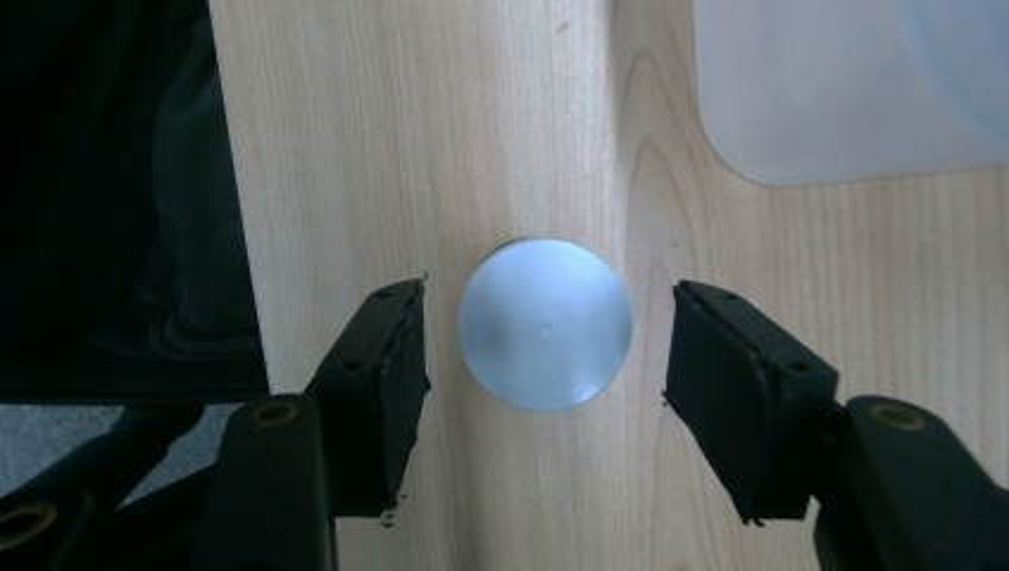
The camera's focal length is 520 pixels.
<question>will need to grip the small round container @ 543,310, how wide is it</question>
<answer>1.4 inches</answer>
<question>Please tell me the depth of the small round container @ 543,310 as seen from the camera.</question>
<answer>4.5 inches</answer>
